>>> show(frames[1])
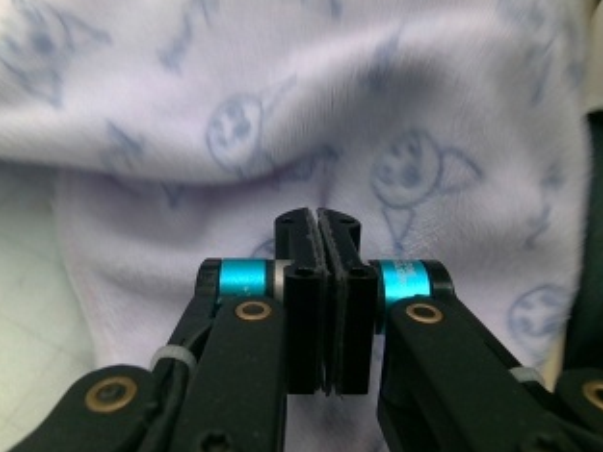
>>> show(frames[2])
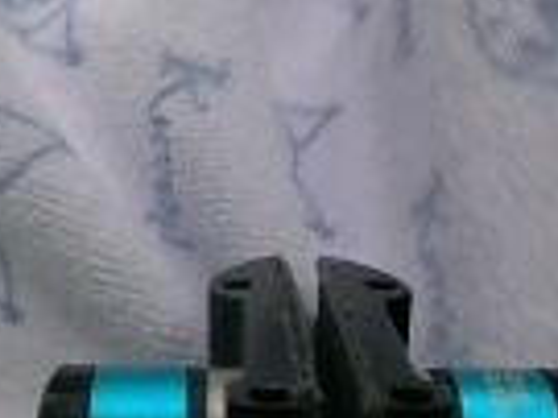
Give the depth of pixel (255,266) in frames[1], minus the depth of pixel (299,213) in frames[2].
-0.042m.
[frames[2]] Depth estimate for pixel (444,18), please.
~0.151m.
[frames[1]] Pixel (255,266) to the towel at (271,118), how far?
~0.048m.
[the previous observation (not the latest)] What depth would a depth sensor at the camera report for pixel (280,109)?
~0.115m.
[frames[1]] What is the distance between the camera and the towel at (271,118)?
~0.115m.
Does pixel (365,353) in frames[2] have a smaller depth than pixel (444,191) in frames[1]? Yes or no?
Yes.
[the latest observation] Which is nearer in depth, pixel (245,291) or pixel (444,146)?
Pixel (245,291).
